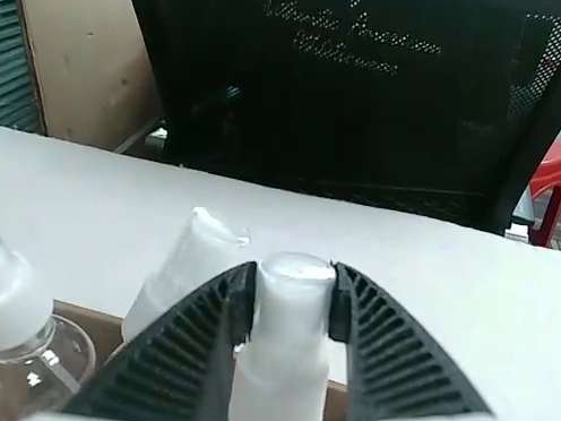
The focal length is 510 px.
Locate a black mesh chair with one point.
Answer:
[389, 84]

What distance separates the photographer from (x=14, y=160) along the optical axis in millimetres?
449

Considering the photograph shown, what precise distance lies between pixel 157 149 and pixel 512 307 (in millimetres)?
504

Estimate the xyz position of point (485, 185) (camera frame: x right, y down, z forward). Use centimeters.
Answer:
(22.2, -2.8, 55.2)

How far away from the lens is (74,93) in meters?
1.13

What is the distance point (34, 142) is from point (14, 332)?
37.4 centimetres

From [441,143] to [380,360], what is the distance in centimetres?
46.4

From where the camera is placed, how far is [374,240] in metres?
0.39

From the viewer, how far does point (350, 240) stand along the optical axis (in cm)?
38.9

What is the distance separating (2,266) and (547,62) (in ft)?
1.43

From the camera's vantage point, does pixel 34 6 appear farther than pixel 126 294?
Yes

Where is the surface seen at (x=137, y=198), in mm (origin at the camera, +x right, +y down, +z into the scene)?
(-116, -10, 420)

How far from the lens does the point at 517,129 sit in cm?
49.2

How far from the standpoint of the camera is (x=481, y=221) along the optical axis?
57.6cm

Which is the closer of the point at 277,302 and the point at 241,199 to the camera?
the point at 277,302

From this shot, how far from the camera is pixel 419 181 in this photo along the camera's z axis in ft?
1.87

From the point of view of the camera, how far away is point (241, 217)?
0.41 metres

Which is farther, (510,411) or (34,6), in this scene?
(34,6)
